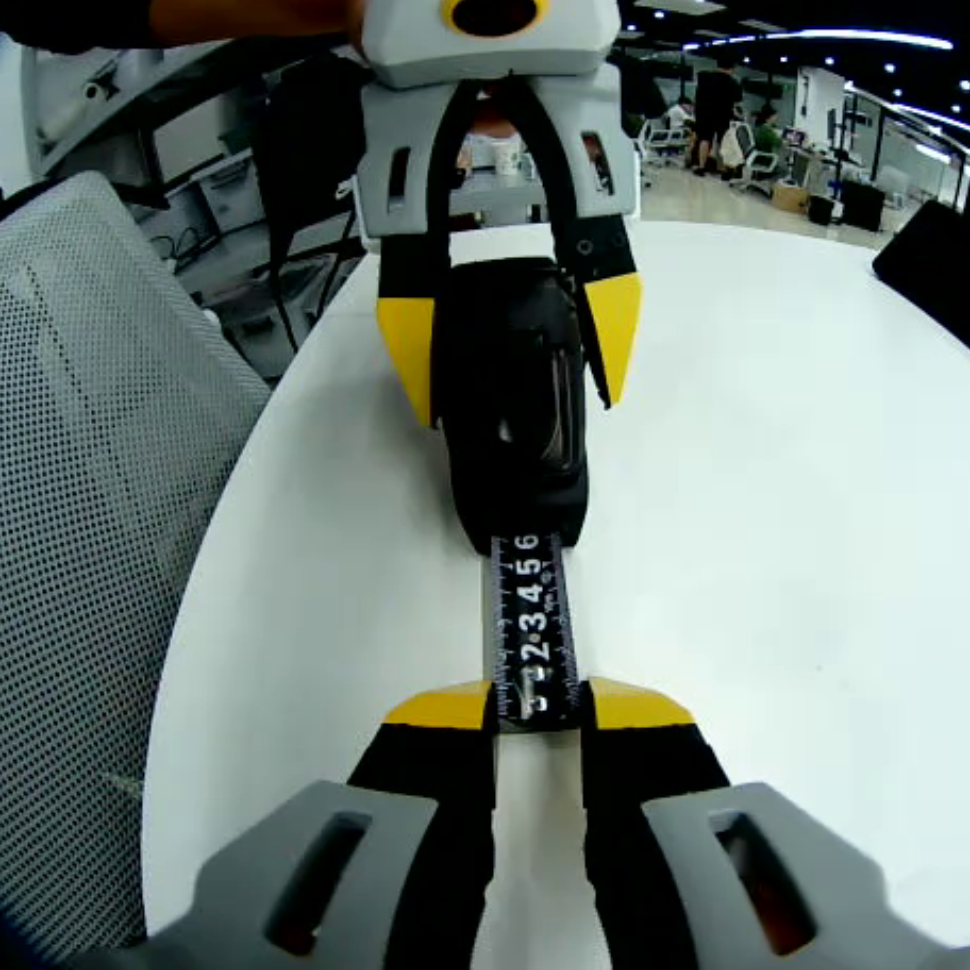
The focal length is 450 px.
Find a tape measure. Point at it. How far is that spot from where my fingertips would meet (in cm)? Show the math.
Where the fingertips would meet: at (539, 677), depth: about 12.5 cm
Tape measure: at (534, 671), depth: about 11.9 cm
Ahead = object depth - fingertip depth = 11.9 - 12.5 = -0.6 cm
Right of the fingertips: about -0.1 cm
Down from the fingertips: about -0.5 cm
Total distance = sqrt(ahead^2 + right^2 + down^2) = sqrt((-0.6)^2 + (-0.1)^2 + (-0.5)^2) = 0.8 cm
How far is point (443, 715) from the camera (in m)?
0.084
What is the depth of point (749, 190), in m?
3.562
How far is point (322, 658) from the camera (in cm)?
13.3
